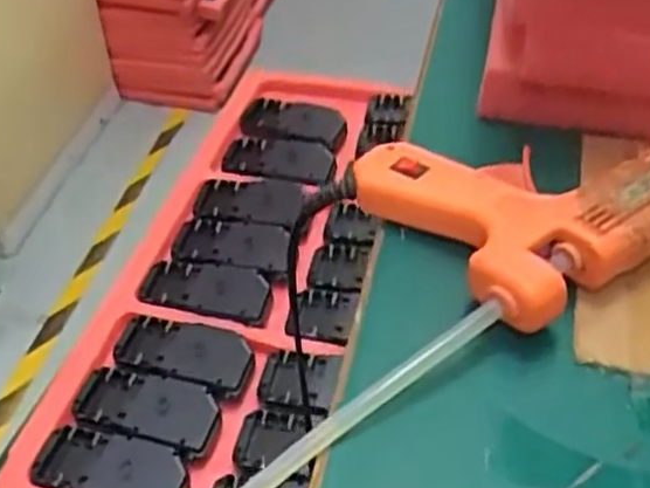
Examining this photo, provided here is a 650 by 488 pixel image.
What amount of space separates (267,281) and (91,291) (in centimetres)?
65.9

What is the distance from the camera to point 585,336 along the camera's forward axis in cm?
31.6

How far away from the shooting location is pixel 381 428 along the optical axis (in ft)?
0.948

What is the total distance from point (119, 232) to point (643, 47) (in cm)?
120.5

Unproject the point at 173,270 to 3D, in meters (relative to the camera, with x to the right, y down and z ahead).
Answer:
(-0.138, 0.025, 0.751)

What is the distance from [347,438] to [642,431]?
9.9 centimetres

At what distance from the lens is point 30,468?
1.956 ft

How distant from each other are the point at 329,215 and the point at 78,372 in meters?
0.257

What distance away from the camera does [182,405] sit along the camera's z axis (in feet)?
2.073

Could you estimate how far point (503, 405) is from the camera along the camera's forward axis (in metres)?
0.293

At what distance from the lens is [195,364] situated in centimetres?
66.3

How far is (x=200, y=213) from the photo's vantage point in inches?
31.67

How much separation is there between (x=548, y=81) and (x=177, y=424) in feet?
1.221

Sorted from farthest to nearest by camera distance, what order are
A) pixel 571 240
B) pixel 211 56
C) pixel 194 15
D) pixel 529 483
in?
pixel 211 56 > pixel 194 15 > pixel 571 240 > pixel 529 483

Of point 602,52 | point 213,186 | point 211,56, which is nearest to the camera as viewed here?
point 602,52

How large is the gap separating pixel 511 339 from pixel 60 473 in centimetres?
40.7

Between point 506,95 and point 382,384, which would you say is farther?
point 506,95

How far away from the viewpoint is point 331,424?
0.284 meters

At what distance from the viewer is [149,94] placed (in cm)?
177.3

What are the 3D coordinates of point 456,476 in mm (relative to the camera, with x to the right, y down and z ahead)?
(44, 78, 281)

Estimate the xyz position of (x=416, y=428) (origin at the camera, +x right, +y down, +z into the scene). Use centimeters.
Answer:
(3.1, 6.4, 29.0)

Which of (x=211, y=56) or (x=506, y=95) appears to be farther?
(x=211, y=56)

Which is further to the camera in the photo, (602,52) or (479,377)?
(602,52)
